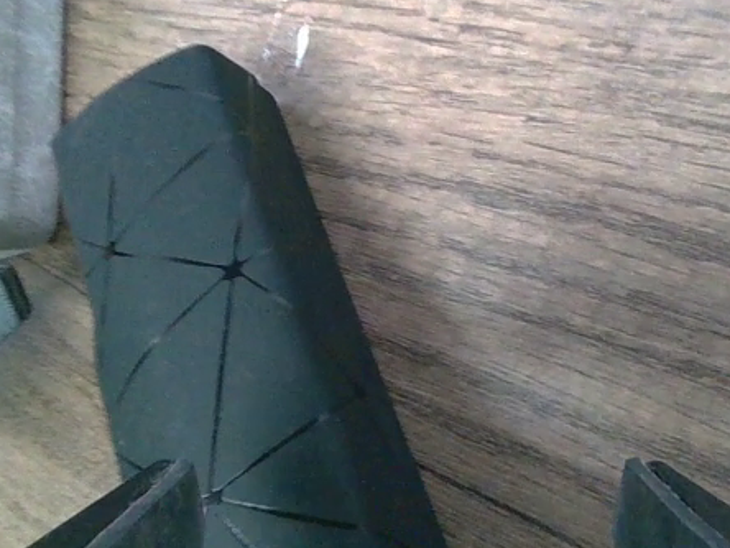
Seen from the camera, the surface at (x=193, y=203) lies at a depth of 0.13 m.
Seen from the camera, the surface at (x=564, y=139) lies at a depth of 0.13 m.
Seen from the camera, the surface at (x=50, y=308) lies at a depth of 0.20 m.
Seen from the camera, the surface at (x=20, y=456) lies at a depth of 0.19 m.
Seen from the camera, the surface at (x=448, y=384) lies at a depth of 0.13 m.
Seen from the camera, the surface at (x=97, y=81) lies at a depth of 0.20 m.
